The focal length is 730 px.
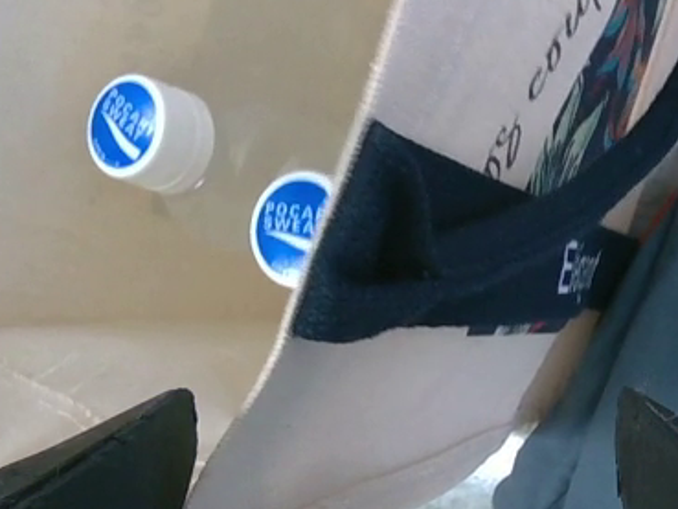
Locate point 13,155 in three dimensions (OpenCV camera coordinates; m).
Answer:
(-0.091, -0.027, 0.218)

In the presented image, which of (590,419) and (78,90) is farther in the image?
(590,419)

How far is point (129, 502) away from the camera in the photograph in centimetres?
11.9

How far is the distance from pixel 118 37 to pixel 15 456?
0.134 meters

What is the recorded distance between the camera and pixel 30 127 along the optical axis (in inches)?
8.71

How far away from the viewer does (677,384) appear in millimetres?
277

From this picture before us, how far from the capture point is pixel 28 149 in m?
0.222

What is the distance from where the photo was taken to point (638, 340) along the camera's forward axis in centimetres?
28.8

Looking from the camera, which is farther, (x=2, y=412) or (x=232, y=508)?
(x=2, y=412)

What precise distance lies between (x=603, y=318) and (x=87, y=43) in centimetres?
22.8

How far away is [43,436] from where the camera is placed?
177 millimetres

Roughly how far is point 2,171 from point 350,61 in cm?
17.3

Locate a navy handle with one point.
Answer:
(451, 250)

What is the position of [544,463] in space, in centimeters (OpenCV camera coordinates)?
(9.4, 9.5, 31.6)

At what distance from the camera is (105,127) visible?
217 millimetres

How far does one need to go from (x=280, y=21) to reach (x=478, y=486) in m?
0.240

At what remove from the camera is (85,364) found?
213 millimetres

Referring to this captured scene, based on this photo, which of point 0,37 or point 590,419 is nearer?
point 0,37
